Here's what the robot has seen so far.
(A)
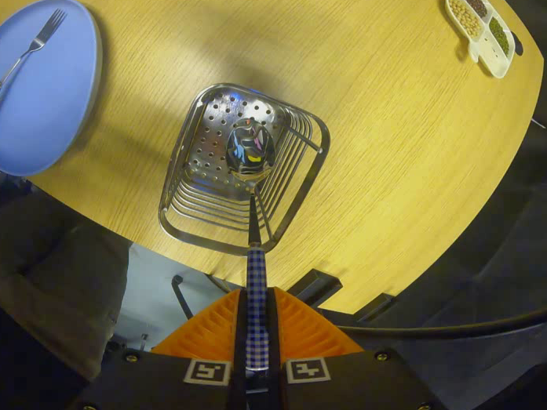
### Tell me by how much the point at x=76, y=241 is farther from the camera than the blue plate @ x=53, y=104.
10.6 inches

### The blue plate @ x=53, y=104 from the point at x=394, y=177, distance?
15.0 inches

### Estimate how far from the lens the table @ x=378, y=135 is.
9.6 inches

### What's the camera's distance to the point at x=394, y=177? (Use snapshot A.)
10.8 inches

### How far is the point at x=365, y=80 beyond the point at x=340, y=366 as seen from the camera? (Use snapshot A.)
5.7 inches

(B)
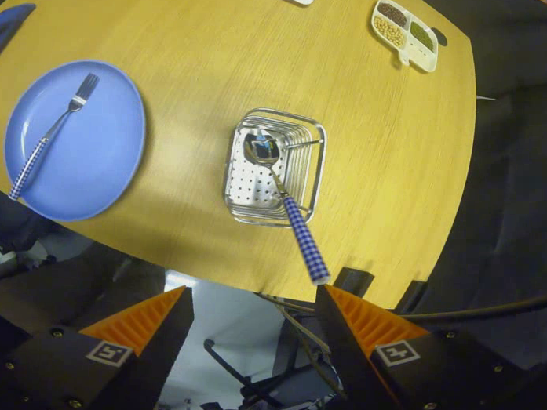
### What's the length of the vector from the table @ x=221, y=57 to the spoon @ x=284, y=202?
8.9 inches

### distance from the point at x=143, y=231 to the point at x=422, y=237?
17.4 inches

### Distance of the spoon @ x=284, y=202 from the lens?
8.9 inches

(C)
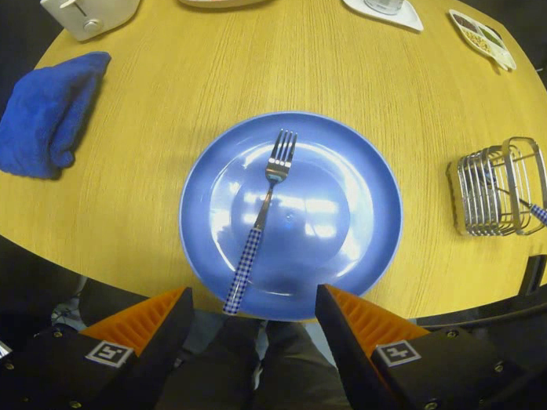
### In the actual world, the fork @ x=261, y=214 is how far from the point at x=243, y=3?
14.0 inches

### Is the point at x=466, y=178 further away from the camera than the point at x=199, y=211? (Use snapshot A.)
Yes

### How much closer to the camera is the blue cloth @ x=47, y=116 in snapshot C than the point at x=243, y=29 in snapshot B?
2.9 inches

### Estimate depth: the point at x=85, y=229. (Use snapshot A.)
18.9 inches

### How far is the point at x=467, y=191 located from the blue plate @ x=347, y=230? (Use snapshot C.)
6.2 inches

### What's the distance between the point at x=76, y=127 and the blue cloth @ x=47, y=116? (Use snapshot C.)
1.9 inches

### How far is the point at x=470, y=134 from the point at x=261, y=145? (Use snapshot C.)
11.1 inches

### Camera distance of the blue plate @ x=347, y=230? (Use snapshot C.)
9.7 inches

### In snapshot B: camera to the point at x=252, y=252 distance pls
12.9 inches

